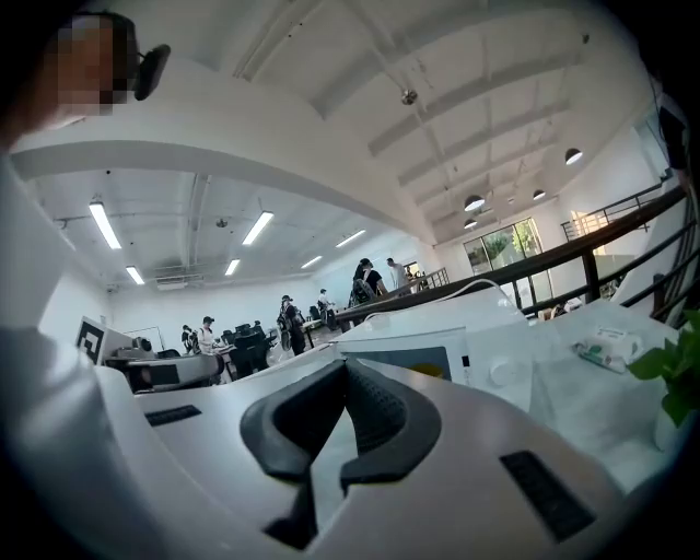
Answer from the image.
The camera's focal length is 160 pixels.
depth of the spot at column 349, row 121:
2.18 m.
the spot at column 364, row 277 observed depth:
2.37 m.
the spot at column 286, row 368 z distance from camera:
0.35 m.
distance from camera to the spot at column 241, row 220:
3.69 m.
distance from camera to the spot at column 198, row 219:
2.62 m.
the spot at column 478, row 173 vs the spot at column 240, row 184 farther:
The spot at column 478, row 173.
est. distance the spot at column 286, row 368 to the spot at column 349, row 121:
3.36 m.
